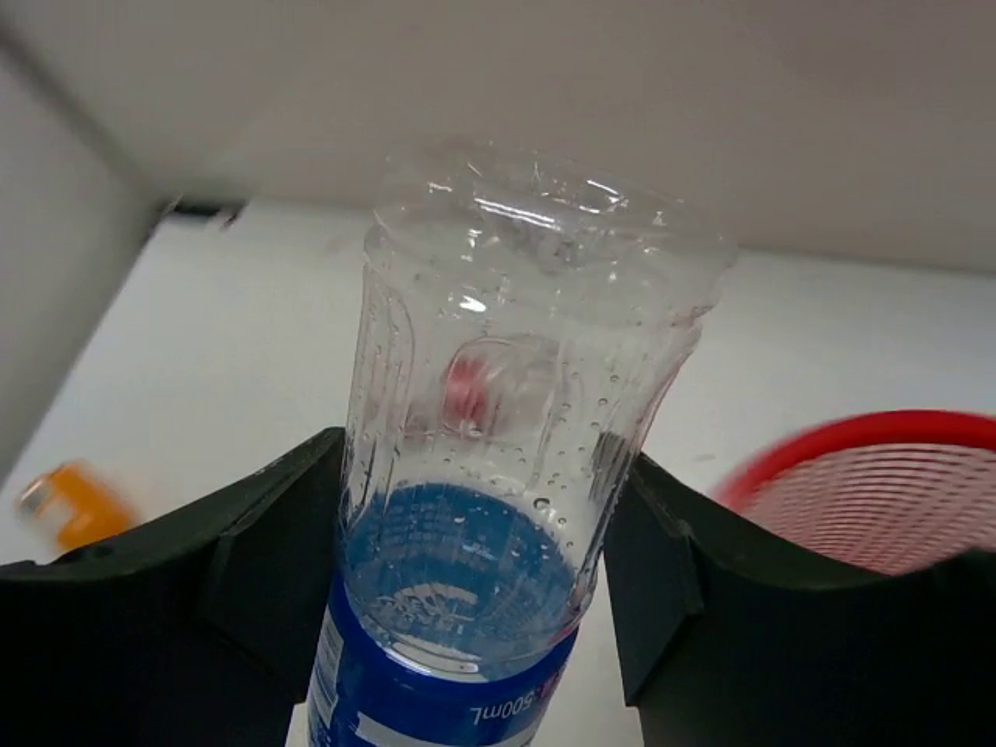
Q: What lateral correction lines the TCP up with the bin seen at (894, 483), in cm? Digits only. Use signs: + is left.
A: -22.9
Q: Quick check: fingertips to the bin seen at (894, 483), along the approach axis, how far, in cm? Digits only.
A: 9.1
